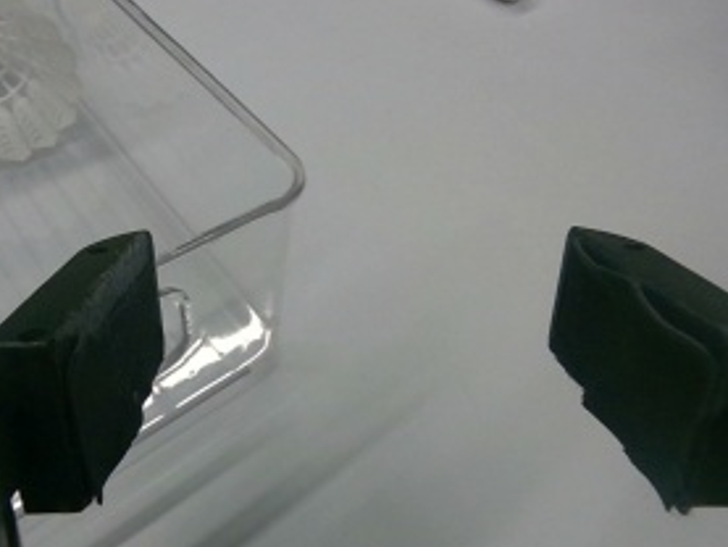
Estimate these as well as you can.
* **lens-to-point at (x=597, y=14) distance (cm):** 36.3
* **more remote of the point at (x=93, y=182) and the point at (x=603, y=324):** point at (x=93, y=182)
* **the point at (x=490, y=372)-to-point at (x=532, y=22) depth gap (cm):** 14.9
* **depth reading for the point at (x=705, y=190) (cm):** 27.6
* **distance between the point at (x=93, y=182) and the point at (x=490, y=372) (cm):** 16.4
